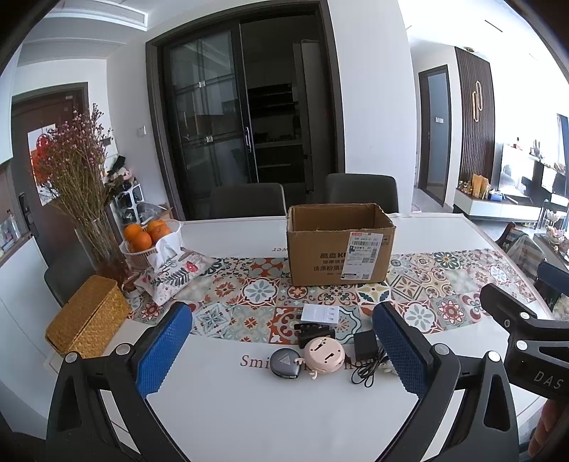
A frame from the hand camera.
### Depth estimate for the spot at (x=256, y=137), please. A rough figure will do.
Approximately 3.38 m.

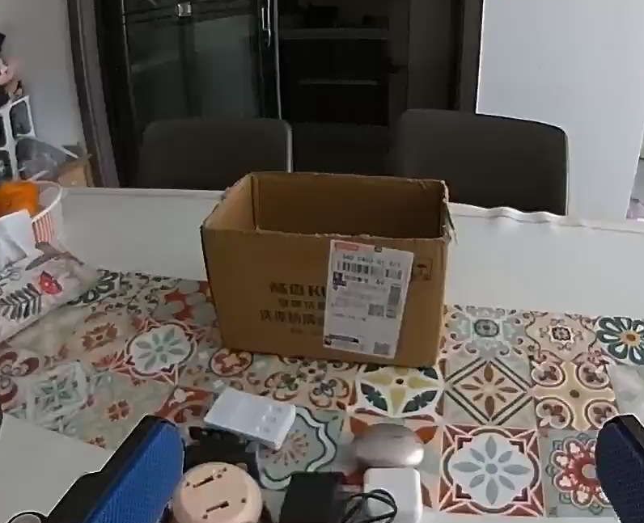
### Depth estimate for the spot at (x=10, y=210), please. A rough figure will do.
Approximately 0.70 m.

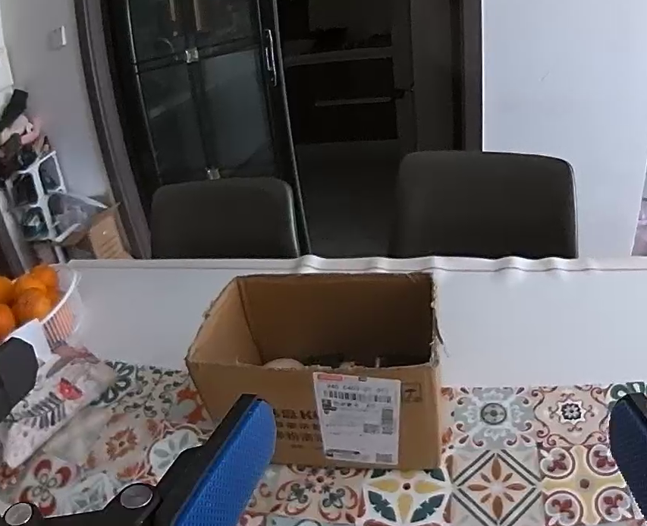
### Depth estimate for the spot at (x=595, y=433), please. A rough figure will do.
Approximately 0.42 m.

